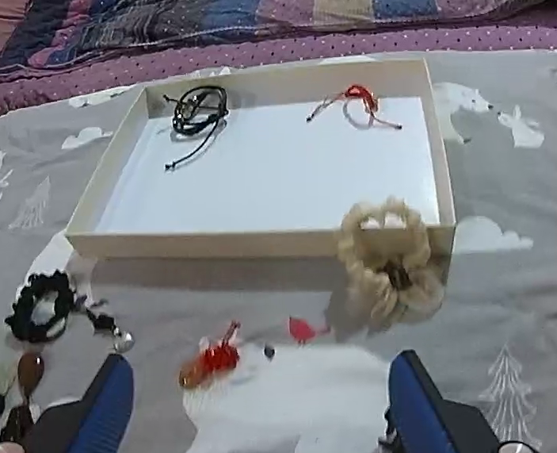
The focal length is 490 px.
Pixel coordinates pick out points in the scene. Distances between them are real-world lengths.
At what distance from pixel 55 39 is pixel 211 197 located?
1.47 m

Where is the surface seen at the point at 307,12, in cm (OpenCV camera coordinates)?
(8.1, -56.0, 119.4)

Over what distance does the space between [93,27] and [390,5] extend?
0.98 m

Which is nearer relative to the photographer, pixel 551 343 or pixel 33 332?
pixel 551 343

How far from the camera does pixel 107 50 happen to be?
137.6cm

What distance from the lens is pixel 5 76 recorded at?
1.45 meters

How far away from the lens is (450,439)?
0.08m

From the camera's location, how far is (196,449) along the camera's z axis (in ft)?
0.95

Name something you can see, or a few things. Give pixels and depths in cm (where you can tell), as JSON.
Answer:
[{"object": "cream scrunchie", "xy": [388, 264], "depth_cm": 34.5}, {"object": "white tray", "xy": [257, 244], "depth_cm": 37.3}, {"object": "red string bracelet", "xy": [356, 101]}, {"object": "black bead bracelet", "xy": [40, 308]}, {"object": "red tassel charm", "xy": [214, 363], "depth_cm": 32.6}, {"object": "black cord bracelet", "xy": [200, 109]}]

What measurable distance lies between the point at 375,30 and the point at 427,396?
1.19 metres

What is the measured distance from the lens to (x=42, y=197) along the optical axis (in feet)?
1.67

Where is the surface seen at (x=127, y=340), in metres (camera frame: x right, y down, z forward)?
(-0.117, 0.088, 0.359)

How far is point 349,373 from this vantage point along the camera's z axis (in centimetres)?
30.9

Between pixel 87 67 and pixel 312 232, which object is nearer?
pixel 312 232

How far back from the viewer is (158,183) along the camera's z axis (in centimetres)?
47.8

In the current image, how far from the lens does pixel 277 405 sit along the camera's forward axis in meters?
0.30

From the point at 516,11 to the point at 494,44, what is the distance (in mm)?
131

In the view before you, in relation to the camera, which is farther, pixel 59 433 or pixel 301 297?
pixel 301 297
